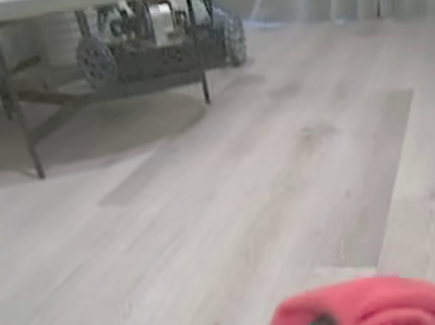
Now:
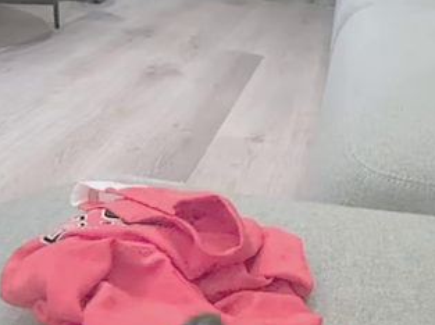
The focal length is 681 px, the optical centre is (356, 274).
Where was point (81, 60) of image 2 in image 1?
[239, 136]
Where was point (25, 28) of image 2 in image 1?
[180, 110]
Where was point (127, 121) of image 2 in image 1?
[299, 201]
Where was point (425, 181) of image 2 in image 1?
out of view
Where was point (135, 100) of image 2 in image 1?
[301, 173]
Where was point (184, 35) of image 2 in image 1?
[328, 83]
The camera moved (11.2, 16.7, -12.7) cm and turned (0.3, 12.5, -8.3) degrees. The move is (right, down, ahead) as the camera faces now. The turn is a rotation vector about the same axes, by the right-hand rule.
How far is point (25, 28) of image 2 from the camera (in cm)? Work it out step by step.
In image 1: (180, 110)
Lens distortion: too large to triangulate
Estimated depth ≈ 227.2 cm
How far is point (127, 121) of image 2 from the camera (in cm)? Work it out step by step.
In image 1: (299, 201)
Lens distortion: small
With the camera's turn undone = (299, 201) rotated by (-0.3, -12.5, 8.3) degrees = (156, 183)
Shift in y = 183 - 121 = 62 px
Pixels from centre = 183 - 274 = -91 px
Depth = (focal length × move down - pixels from centre × move ahead) / shift = (681 × 16.7 - (-91) × (-12.7)) / 62 = (11372.7 - 1155.7) / 62 = 10217 / 62 = 164.8 cm
